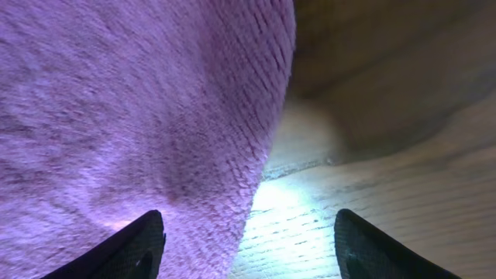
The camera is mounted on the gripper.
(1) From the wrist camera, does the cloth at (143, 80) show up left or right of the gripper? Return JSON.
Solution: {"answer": "left"}
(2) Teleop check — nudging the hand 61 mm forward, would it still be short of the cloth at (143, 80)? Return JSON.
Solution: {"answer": false}
